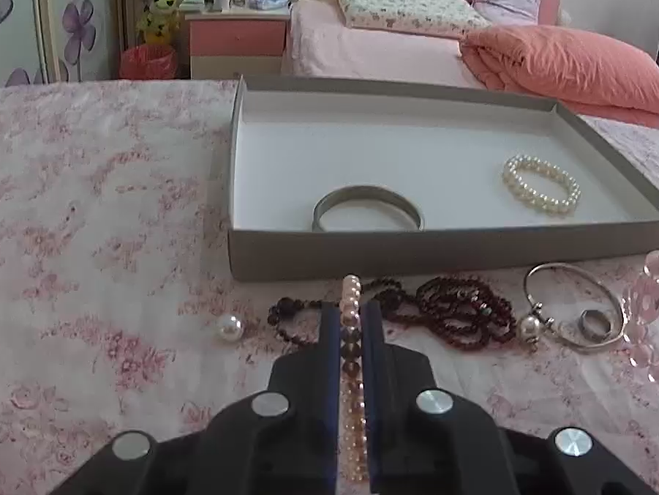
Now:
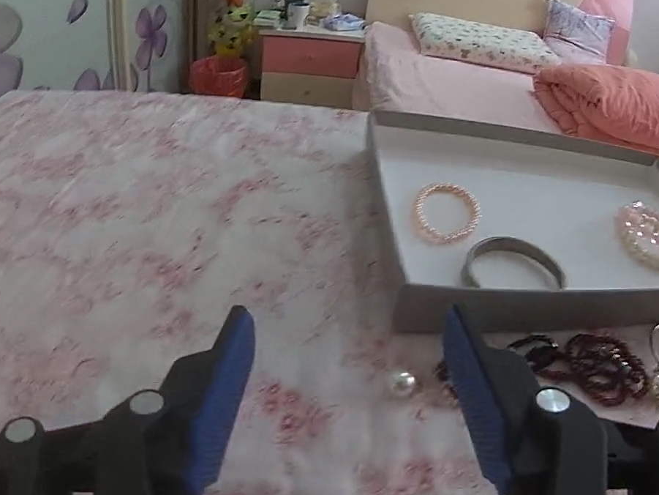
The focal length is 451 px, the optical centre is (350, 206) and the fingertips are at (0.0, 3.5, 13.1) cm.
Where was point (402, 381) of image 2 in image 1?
[231, 325]
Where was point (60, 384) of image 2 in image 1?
out of view
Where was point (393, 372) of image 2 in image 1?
[225, 317]
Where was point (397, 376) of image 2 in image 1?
[227, 320]
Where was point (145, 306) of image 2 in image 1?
[21, 272]
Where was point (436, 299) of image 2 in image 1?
[264, 243]
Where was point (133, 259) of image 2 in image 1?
[16, 233]
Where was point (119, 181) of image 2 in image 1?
[13, 167]
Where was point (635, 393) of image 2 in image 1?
[499, 337]
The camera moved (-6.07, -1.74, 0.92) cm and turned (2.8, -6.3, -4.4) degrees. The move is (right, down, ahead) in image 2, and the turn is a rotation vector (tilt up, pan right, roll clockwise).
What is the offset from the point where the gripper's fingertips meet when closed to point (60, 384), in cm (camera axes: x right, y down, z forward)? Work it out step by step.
Match in image 1: out of view, so can't triangulate
Depth by eye ≈ 16.3 cm
Right of the camera ≈ -13.3 cm
Down from the camera ≈ 8.1 cm
Offset = (right, down, depth) − fingertips = (-13.3, 8.1, 16.3) − (0.0, 3.5, 13.1) = (-13.3, 4.6, 3.2) cm
Between the fingers? no
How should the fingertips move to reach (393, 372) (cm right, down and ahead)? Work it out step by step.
Match in image 1: (225, 317)
Lens distortion: too large to triangulate
Depth by eye ≈ 19.3 cm
Right of the camera ≈ 2.0 cm
Down from the camera ≈ 7.5 cm
Offset = (right, down, depth) − fingertips = (2.0, 7.5, 19.3) − (0.0, 3.5, 13.1) = (2.0, 4.0, 6.2) cm
Between the fingers? no
